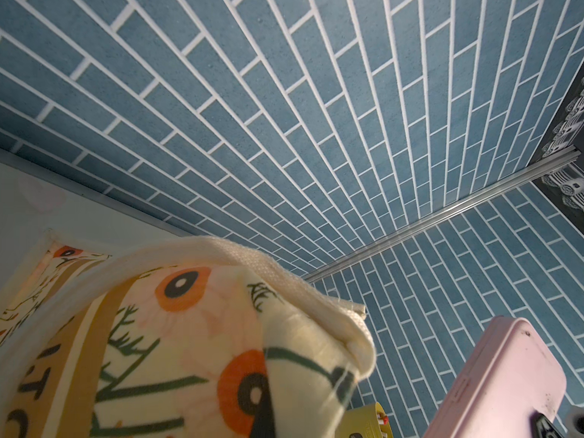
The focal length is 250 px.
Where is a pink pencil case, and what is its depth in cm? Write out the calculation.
Location: (510, 383)
Endpoints: (461, 371), (535, 413)
Apparent size = √((535 - 461)² + (413 - 371)²) = 85 px
Actual size ≈ 7.9 cm
Distance = focal length · actual size / apparent size = 250 · 7.9 / 85 = 23.2 cm
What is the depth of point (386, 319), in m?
0.831
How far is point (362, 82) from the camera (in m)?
0.407
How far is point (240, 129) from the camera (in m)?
0.421
